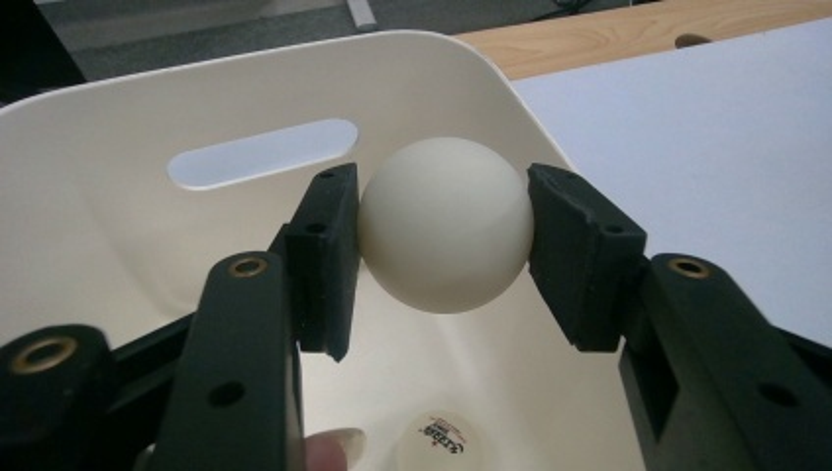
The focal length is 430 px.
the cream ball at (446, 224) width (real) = 4.3 centimeters
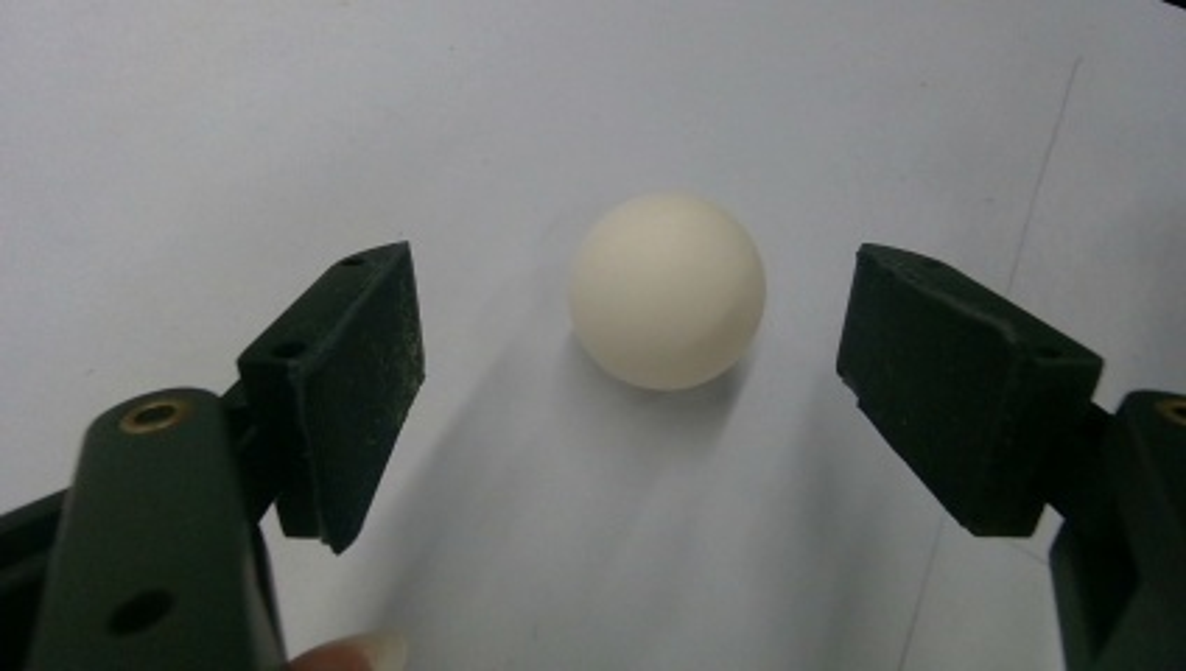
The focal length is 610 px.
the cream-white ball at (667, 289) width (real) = 3.8 centimeters
